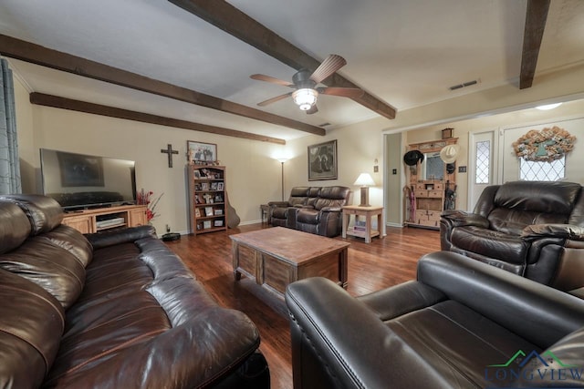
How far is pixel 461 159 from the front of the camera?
4.43m

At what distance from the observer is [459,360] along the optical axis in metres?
0.71

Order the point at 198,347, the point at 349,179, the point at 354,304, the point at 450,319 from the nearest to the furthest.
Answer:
the point at 198,347, the point at 354,304, the point at 450,319, the point at 349,179

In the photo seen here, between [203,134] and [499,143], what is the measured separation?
5.78 metres

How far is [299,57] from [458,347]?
7.75ft

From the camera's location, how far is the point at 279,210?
484 cm

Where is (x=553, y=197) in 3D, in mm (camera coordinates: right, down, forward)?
(2687, 28, 2225)

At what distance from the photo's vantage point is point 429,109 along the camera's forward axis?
3570mm

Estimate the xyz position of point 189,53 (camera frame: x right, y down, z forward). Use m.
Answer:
(-1.03, -1.42, 2.17)

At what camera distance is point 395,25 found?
1840 millimetres

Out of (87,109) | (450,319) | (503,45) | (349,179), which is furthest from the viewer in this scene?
(349,179)

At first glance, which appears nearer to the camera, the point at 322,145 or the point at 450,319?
the point at 450,319

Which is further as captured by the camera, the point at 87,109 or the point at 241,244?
the point at 87,109

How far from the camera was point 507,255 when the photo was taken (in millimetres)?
1908

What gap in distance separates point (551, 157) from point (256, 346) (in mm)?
5331

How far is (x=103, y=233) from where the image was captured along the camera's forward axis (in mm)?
1966

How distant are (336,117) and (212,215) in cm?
330

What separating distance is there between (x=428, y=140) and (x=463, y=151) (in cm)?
67

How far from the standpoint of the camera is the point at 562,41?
2.09 meters

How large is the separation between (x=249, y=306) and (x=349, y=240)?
2.47 metres

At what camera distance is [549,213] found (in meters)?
2.25

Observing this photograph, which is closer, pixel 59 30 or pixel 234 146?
pixel 59 30

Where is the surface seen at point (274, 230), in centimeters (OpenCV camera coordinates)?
(-20, 42, 247)
